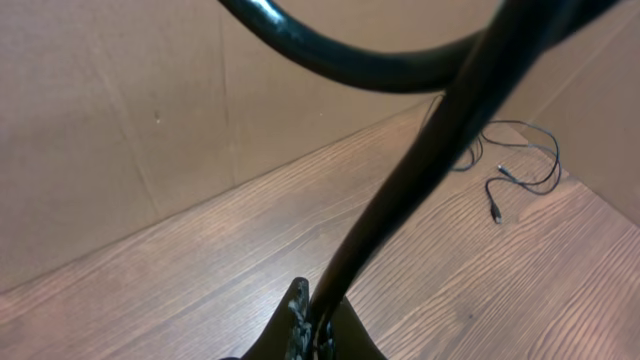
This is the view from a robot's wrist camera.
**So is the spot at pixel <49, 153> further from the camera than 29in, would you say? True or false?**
False.

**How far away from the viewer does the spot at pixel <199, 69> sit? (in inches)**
The camera is 16.3in from the spot at pixel <199, 69>.

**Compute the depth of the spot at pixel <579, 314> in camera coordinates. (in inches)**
About 23.8in from the camera.

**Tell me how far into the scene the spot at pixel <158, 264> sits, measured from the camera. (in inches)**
The depth is 21.4in.

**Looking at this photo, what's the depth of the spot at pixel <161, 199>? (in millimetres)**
547mm or so.

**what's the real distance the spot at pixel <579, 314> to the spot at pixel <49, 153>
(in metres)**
About 0.882m.

